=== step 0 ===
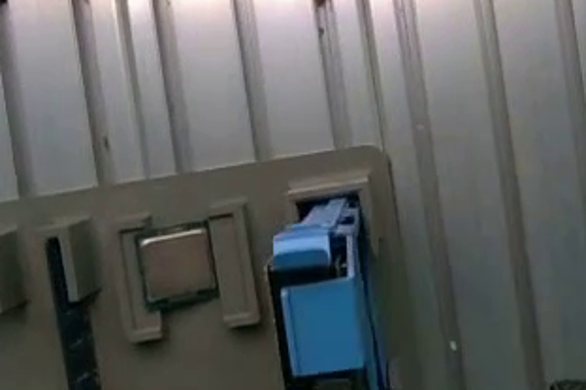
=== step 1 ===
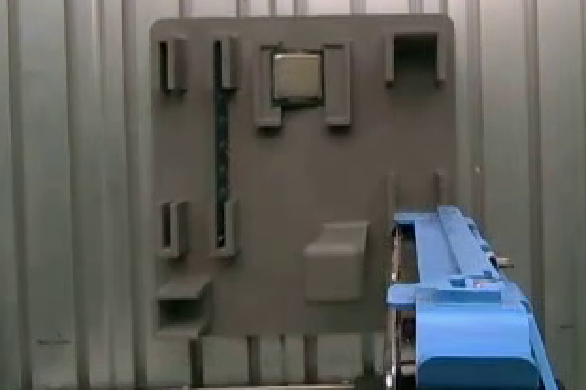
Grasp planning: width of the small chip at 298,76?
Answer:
3.4 cm
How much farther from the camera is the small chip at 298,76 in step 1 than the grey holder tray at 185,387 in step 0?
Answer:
13.8 cm
